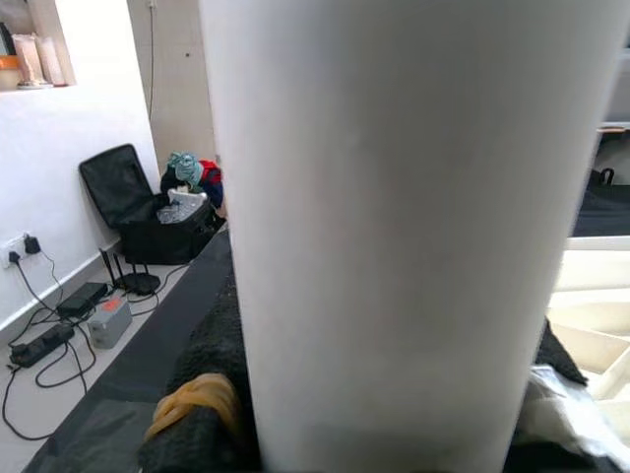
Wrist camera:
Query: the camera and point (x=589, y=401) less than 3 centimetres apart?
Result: No.
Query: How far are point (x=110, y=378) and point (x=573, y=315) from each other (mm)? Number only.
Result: 417
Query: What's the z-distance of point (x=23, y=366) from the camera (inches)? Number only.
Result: 49
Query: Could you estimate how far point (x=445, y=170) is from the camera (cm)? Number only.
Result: 5
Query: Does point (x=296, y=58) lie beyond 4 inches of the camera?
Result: No.
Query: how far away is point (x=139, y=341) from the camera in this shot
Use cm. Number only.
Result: 39
